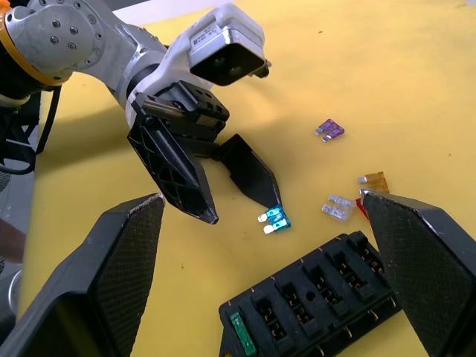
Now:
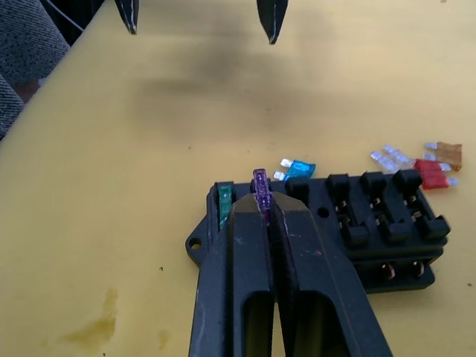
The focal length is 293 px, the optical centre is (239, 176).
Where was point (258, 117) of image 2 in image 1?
[222, 212]
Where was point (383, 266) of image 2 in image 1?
[368, 312]
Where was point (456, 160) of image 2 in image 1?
[383, 186]
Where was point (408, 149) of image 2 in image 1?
[347, 192]
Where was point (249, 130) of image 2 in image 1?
[220, 229]
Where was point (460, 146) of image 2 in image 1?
[382, 173]
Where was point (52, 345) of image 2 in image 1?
out of view
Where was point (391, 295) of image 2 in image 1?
[381, 327]
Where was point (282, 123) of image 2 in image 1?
[244, 210]
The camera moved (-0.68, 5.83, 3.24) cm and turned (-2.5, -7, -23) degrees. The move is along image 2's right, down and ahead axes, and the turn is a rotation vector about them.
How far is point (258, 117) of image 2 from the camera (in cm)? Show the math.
In image 1: (222, 212)
Lens distortion: small
Without the rotation = (222, 212) rotated by (2.5, 7, 23) degrees = (247, 197)
Parallax in y = 197 - 117 = 80 px
Pixels from centre = 197 - 176 = 21 px
Depth = (focal length * move down - pixels from centre * move ahead) / parallax = (293 * 5.83 - 21 * 3.24) / 80 = (1708.19 - 68.04) / 80 = 1640.15 / 80 = 20.5 cm
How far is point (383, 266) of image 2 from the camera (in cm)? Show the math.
In image 1: (368, 312)
Lens distortion: small
Without the rotation = (368, 312) rotated by (2.5, 7, 23) degrees = (344, 351)
Parallax in y = 351 - 266 = 85 px
Pixels from centre = 351 - 176 = 175 px
Depth = (focal length * move down - pixels from centre * move ahead) / parallax = (293 * 5.83 - 175 * 3.24) / 85 = (1708.19 - 567) / 85 = 1141.19 / 85 = 13.4 cm
